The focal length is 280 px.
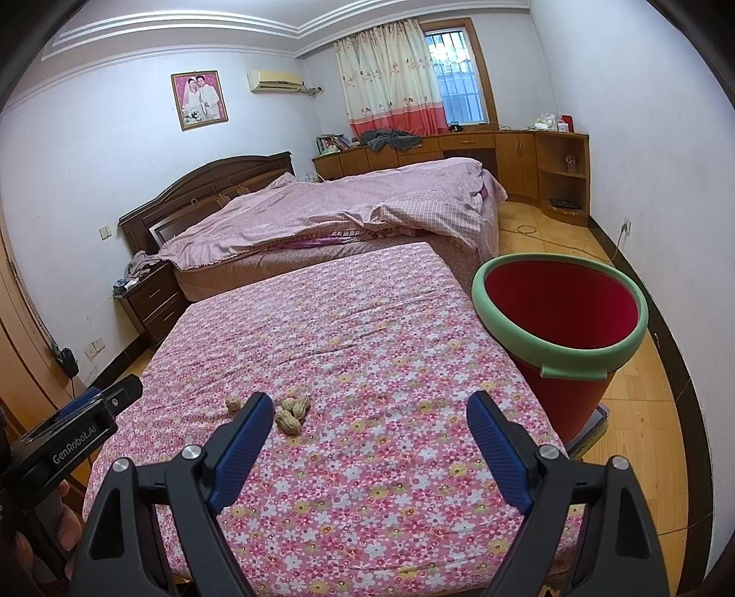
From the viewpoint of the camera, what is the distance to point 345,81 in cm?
268.2

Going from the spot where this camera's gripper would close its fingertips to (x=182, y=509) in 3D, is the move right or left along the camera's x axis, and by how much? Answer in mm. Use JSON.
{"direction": "left", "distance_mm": 47}

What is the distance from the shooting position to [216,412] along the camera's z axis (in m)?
0.282

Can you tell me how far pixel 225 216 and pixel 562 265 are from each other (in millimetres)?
2225

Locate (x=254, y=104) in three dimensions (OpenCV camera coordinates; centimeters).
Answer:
(-126.9, -239.4, 225.9)

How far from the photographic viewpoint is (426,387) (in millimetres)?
258

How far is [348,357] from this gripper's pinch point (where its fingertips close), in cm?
19.1

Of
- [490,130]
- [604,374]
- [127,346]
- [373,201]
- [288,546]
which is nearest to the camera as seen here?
[288,546]

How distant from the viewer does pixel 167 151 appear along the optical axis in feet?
5.227

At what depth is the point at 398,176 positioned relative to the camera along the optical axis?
1.756 m

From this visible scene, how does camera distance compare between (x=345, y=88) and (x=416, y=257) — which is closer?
(x=416, y=257)

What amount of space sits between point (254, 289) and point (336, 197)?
119.4 cm

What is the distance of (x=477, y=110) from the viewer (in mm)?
2545

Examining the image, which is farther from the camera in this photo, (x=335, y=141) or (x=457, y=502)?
(x=335, y=141)

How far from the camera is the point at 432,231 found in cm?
81.3

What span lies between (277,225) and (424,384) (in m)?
1.222

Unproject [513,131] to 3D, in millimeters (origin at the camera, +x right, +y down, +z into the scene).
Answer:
(1432, -1865, 2057)

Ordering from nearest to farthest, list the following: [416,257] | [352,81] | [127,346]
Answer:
[416,257]
[127,346]
[352,81]

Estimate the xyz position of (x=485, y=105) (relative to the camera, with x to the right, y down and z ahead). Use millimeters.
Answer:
(1364, -2494, 2369)

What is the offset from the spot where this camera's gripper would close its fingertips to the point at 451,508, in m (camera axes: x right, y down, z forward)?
(0.057, 0.094, 0.029)

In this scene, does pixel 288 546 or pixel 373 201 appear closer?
pixel 288 546

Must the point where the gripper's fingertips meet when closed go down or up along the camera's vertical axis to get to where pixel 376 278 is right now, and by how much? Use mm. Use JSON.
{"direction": "up", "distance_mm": 103}

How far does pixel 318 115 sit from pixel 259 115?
114.7 centimetres

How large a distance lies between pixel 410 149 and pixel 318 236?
2.414m

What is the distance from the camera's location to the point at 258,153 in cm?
250.5

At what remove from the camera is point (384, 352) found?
1.024 ft

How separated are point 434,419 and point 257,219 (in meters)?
1.821
